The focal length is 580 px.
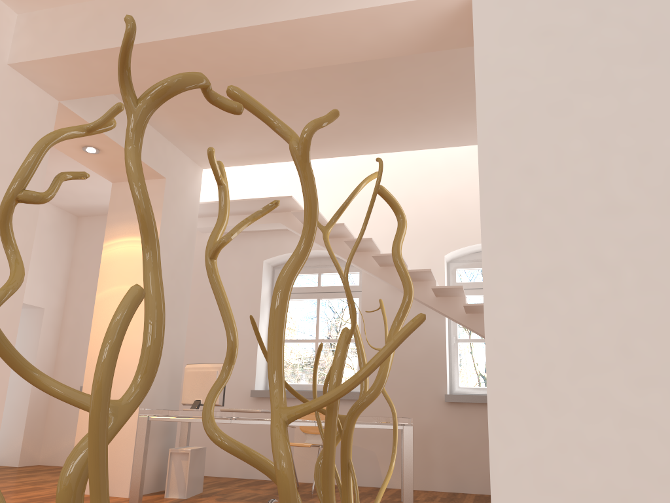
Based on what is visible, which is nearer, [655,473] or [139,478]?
[655,473]

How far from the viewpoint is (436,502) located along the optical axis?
211 inches

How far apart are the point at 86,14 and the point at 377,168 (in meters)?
4.15

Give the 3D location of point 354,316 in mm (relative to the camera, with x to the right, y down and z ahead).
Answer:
(18, 61, 542)

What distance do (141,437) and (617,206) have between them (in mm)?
5015

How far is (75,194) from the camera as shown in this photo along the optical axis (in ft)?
24.7

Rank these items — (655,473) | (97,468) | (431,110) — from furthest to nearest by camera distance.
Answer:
(431,110) → (97,468) → (655,473)

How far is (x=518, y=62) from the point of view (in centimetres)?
31

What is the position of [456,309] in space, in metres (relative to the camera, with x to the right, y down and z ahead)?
(1.25, 0.60, 5.97)

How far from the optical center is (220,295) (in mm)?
620

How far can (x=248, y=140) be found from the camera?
19.2 ft

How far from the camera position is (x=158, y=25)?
3692mm

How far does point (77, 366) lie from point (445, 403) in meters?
4.86

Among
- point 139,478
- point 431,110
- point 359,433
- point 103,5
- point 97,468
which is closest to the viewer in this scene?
point 97,468

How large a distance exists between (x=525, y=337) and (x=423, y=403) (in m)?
6.45

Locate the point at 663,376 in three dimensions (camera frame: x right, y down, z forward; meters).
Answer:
(0.14, 0.05, 0.25)

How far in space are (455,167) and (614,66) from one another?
6987mm

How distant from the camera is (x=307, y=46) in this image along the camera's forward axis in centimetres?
367

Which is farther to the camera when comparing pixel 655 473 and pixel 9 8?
pixel 9 8

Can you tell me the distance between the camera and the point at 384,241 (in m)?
7.08

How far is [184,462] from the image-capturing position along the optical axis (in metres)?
5.20

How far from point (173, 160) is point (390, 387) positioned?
344 cm

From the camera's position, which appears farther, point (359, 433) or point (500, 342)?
point (359, 433)
